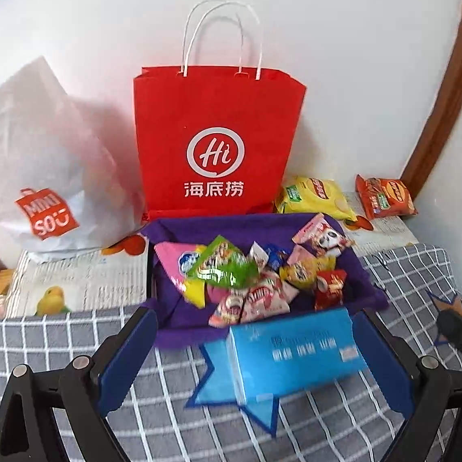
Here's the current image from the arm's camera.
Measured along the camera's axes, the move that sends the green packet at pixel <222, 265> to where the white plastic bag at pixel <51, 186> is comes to 23.0 cm left, 10.0 cm up and 4.7 cm back.
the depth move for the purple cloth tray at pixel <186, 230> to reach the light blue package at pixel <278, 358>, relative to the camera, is closer
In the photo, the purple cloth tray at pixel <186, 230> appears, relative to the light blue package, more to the left.
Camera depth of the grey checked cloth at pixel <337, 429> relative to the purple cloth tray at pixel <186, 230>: closer.
